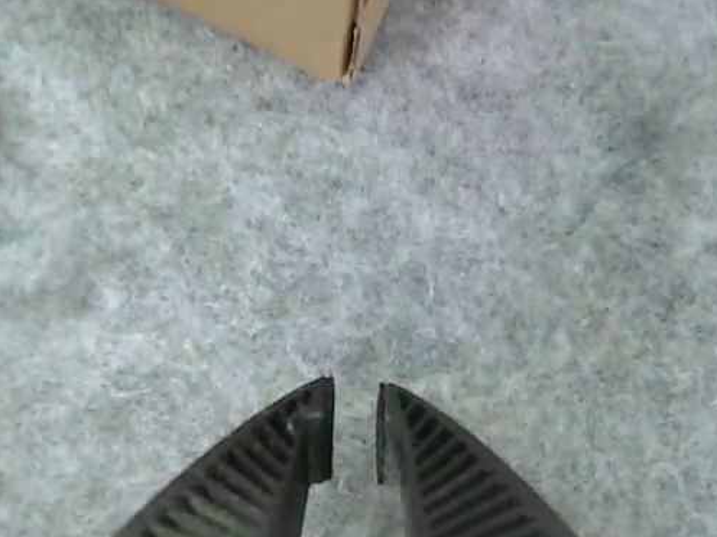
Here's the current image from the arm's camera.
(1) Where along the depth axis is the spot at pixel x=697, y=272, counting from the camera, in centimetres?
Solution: 17.1 centimetres
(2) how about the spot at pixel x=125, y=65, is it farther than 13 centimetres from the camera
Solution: yes
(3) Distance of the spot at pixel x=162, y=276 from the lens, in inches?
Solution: 6.5 inches
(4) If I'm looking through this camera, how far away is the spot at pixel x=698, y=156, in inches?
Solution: 7.0 inches
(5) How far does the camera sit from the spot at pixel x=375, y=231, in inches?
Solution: 6.7 inches
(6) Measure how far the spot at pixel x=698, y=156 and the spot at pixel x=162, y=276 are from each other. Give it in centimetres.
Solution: 14.8 centimetres
